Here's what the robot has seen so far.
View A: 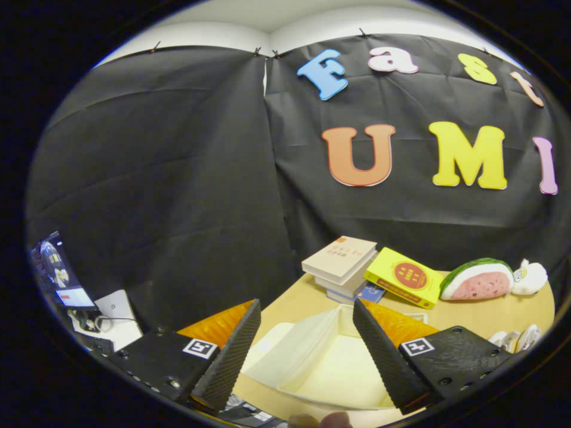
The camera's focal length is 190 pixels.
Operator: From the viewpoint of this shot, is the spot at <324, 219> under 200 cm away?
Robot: Yes
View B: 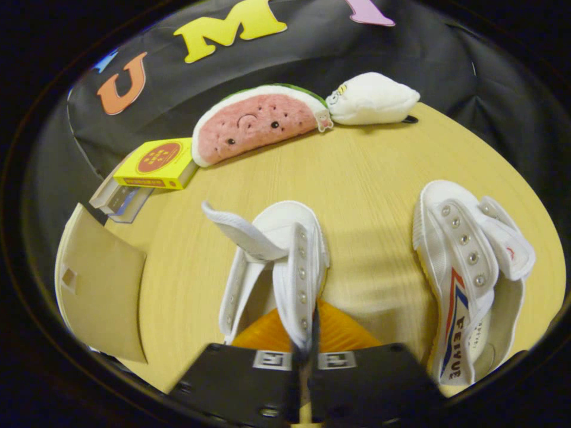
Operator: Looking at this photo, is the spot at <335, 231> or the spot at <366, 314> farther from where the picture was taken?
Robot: The spot at <335, 231> is further away.
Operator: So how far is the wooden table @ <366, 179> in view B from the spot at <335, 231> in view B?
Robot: ~9.7 cm
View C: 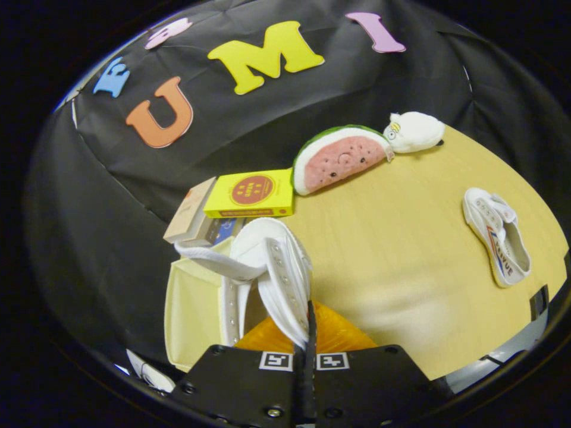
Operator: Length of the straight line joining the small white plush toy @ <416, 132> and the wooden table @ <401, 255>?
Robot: Close to 38.9 cm.
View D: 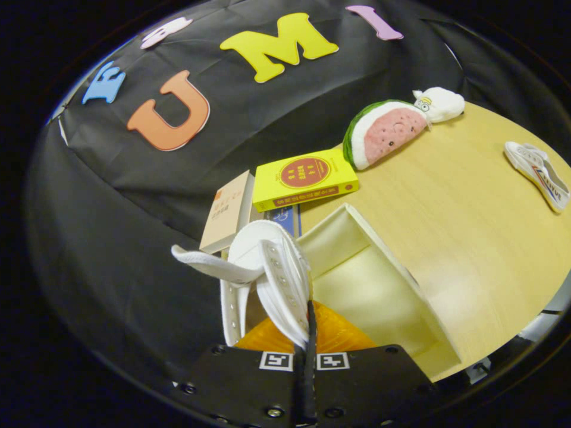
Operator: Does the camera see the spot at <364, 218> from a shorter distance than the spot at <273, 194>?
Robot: Yes
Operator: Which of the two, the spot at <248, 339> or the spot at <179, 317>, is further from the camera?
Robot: The spot at <179, 317> is farther.
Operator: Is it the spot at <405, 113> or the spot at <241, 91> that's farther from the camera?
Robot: The farther one is the spot at <241, 91>.
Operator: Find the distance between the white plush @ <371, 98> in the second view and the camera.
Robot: About 25.9 cm.
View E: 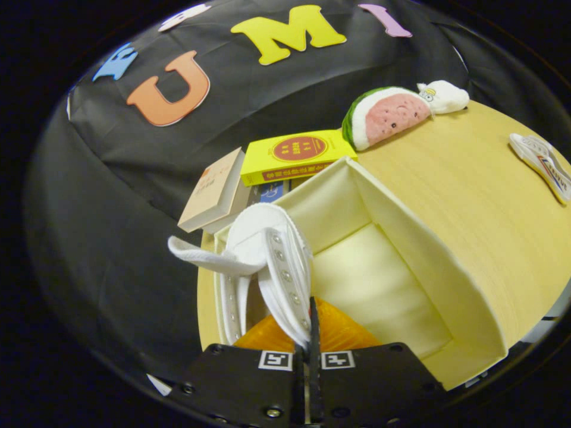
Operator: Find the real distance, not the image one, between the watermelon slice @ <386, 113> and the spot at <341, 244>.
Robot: Estimated: 37.3 cm.
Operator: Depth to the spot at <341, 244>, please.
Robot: It's 30.8 cm away.
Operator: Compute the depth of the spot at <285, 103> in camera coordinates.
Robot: The depth is 57.7 cm.
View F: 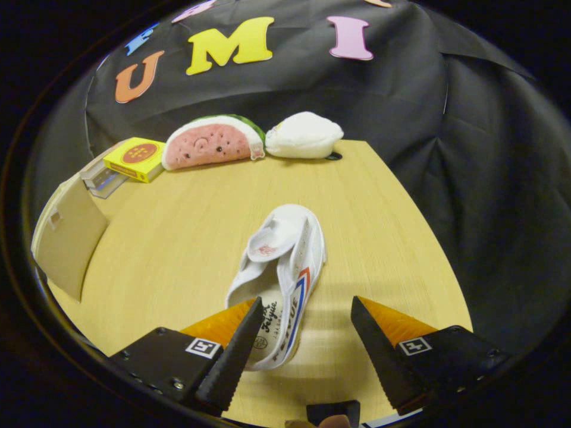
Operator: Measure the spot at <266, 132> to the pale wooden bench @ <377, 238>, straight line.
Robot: It's about 63.9 cm.
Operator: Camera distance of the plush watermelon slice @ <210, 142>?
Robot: It's roughly 43.0 cm from the lens.
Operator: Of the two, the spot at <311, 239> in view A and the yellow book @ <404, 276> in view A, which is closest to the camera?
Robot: I'd say the yellow book @ <404, 276> in view A.
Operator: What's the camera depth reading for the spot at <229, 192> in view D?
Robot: It's about 61.2 cm away.
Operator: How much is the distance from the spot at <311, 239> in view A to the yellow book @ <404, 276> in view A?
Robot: Just about 59.2 cm.
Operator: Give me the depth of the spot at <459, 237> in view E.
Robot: Roughly 20.7 cm.
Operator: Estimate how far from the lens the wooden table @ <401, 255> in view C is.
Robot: Around 31.0 cm.
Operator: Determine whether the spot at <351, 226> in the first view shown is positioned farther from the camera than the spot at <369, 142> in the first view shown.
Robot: Yes
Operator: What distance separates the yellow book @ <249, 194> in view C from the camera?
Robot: Roughly 55.5 cm from the viewpoint.
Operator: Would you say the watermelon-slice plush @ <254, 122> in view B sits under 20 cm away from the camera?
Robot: No
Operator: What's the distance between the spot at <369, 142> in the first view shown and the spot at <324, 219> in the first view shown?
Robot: Around 47.7 cm.
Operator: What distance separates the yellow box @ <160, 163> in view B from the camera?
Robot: Roughly 39.2 cm.
